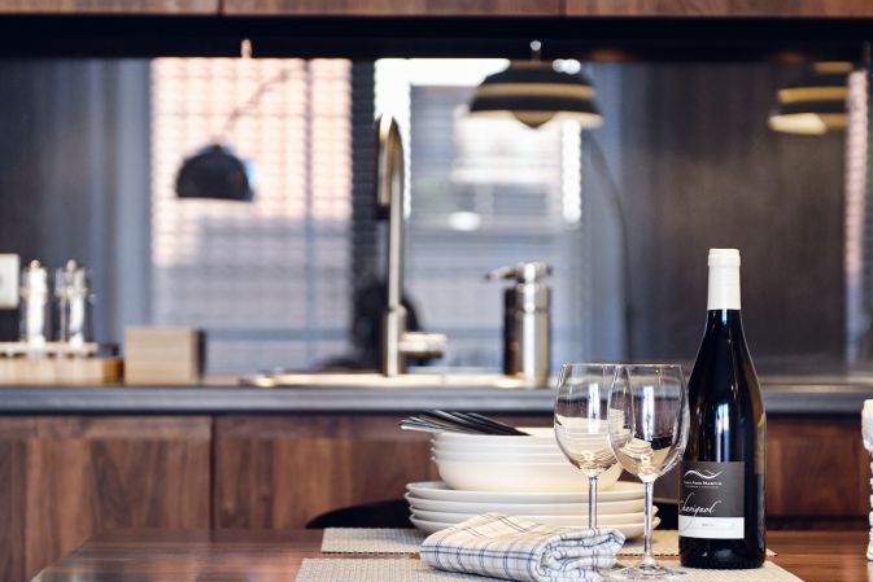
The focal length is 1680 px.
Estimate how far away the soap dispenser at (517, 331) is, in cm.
345.1
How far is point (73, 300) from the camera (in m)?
3.527
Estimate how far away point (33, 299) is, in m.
3.510
